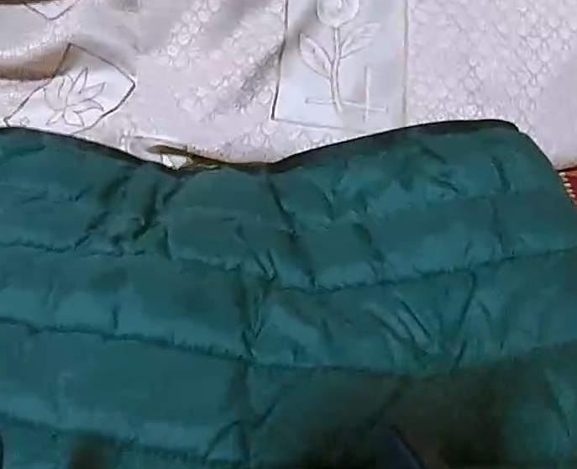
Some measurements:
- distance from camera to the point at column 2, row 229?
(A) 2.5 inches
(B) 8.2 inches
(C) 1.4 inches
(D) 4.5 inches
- B
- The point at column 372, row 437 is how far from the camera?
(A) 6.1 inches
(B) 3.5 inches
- A
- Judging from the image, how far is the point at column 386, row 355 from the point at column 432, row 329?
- 0.9 inches
